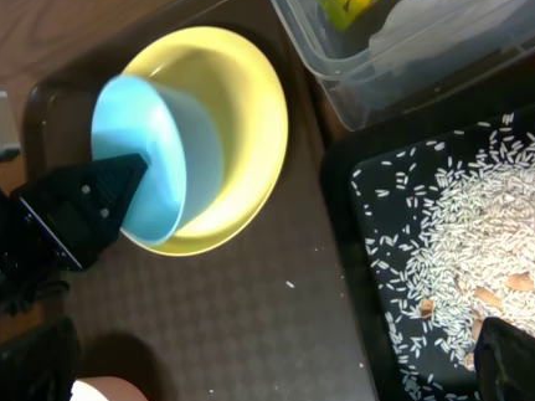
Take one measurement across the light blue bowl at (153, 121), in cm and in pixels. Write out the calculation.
True size ≈ 11.6 cm
Edge pixels: (126, 75), (187, 222)
Size in pixels = √((187 − 126)² + (222 − 75)²) = 159 px
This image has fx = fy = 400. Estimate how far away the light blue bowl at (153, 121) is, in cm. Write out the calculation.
Depth = focal length × true size ÷ size in pixels = 400 × 11.6 ÷ 159 = 29.2 cm
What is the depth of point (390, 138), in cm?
27.2
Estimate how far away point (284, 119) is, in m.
0.298
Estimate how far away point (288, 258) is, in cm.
29.6
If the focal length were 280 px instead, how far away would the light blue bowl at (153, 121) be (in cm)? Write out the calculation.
Depth = focal length × true size ÷ size in pixels = 280 × 11.6 ÷ 159 = 20.4 cm
